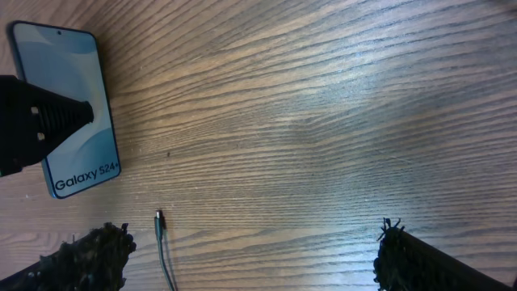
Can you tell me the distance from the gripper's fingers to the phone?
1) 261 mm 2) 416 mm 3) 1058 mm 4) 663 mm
1) 261 mm
